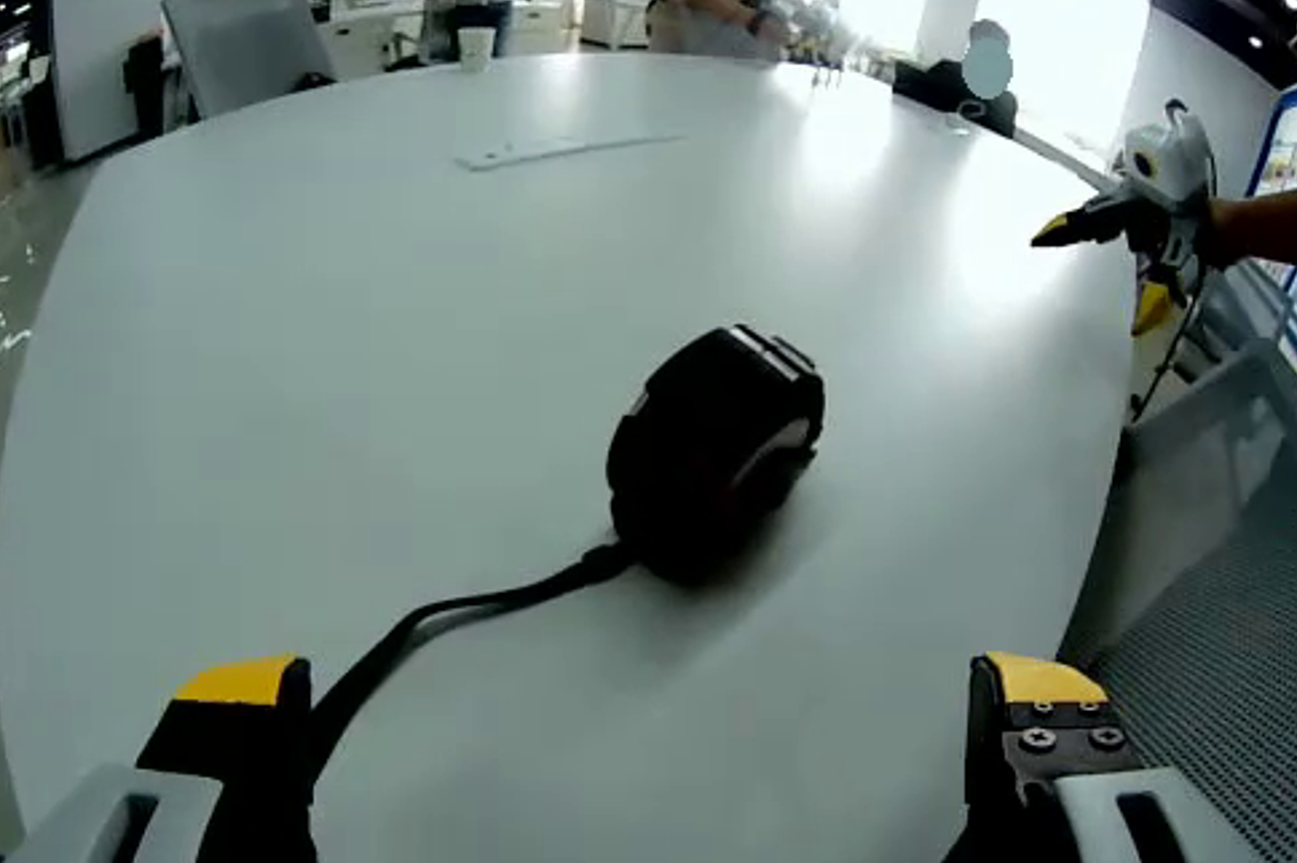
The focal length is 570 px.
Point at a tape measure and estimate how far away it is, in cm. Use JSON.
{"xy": [719, 448], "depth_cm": 17.9}
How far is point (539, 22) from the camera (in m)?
2.88
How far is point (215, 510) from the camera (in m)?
0.20
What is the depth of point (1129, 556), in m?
0.27
